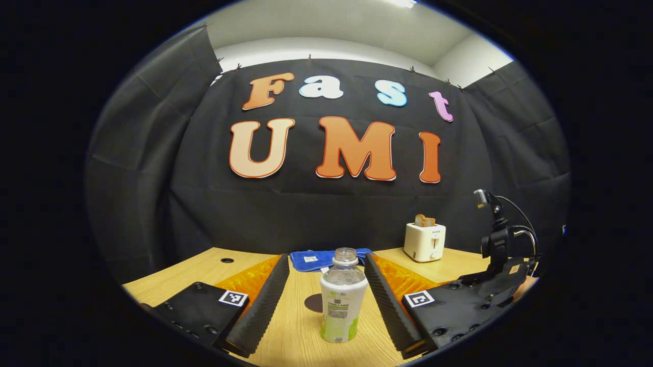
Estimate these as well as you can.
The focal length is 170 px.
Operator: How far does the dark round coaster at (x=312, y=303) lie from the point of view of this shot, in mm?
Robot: around 285 millimeters
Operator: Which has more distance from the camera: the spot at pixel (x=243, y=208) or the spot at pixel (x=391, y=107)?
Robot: the spot at pixel (x=391, y=107)
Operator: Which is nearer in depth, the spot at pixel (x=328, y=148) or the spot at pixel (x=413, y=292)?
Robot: the spot at pixel (x=413, y=292)
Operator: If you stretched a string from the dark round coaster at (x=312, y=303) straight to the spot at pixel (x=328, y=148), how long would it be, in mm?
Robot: around 598 millimeters
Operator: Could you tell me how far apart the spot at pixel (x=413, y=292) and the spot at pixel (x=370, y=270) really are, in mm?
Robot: around 54 millimeters
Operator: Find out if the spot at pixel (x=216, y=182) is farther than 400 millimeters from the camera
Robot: yes
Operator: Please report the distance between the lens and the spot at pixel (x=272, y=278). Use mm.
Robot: around 98 millimeters
